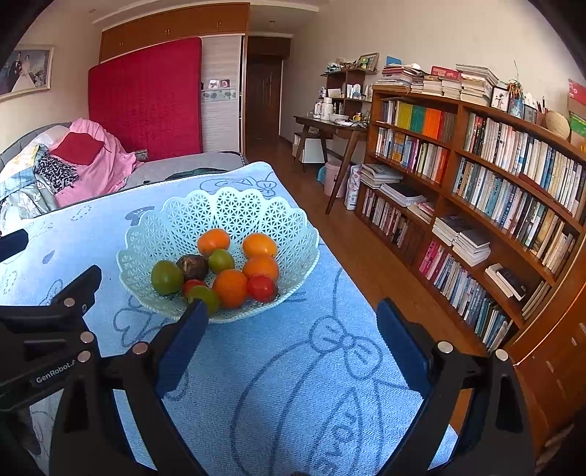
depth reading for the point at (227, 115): 2.87 m
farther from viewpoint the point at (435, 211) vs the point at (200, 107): the point at (200, 107)
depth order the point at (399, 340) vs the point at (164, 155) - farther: the point at (164, 155)
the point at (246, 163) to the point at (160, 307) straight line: 2.04 m
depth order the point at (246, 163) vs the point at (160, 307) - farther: the point at (246, 163)
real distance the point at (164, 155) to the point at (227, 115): 1.10 m
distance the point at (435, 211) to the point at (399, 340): 1.29 m
